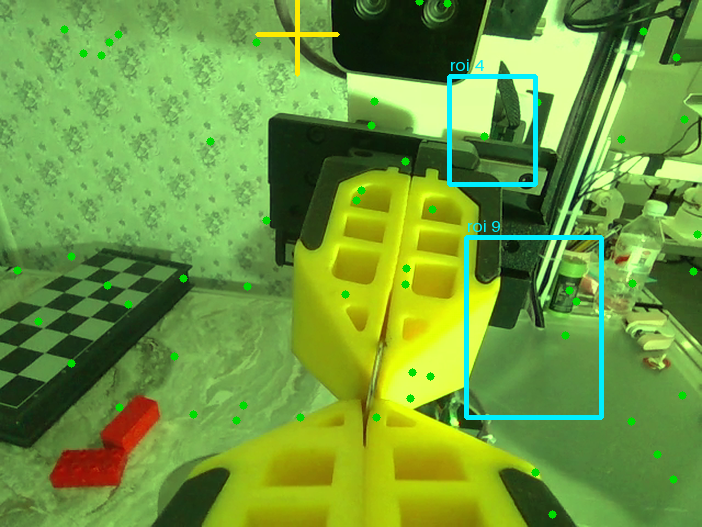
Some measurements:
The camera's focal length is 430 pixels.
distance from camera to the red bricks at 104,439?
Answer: Its depth is about 0.469 m.
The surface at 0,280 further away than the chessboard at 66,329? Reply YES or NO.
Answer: YES
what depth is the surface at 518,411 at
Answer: That's 0.596 m.
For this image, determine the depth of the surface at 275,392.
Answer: The depth is 0.583 m.
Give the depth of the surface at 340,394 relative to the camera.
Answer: Maybe 0.101 m.
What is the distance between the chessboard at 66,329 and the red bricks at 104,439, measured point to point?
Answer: Looks like 0.199 m.
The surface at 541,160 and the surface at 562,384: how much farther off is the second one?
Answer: My estimate is 0.499 m.
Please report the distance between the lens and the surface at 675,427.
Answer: The depth is 0.595 m.
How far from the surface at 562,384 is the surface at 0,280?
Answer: Best guess: 0.944 m.
